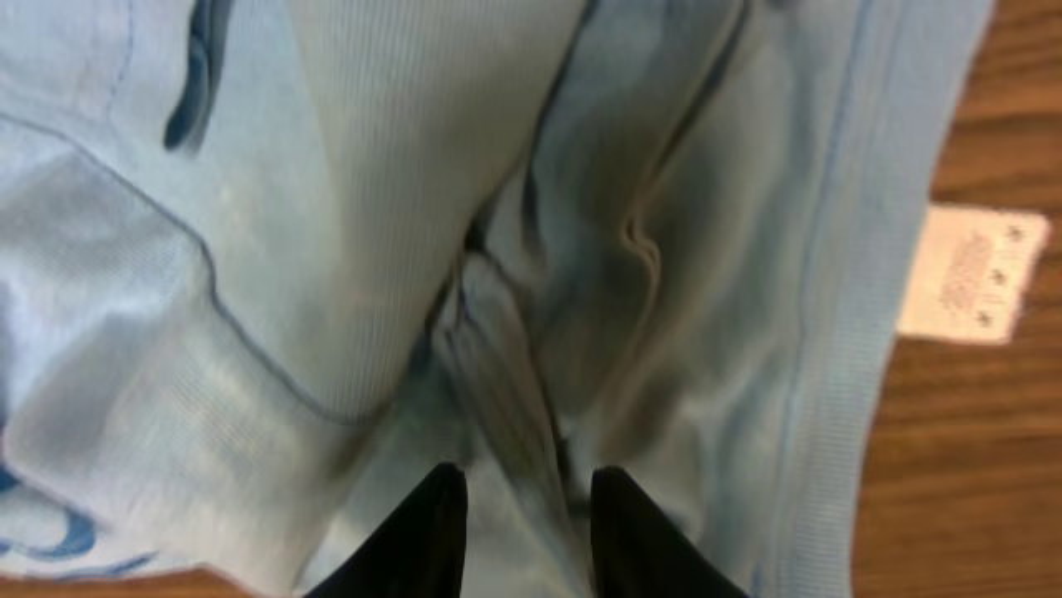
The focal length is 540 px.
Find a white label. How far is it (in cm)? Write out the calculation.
Location: (983, 243)
Edges: (957, 341), (990, 210)
Size in the image = √((990 − 957)² + (341 − 210)²) = 135 px
Actual size ≈ 2.7 cm
Distance from the camera = focal length × actual size / size in the image = 540 × 2.7 / 135 = 10.8 cm
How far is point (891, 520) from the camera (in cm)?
12.2
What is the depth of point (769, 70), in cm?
9.7
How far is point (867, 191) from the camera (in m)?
0.102
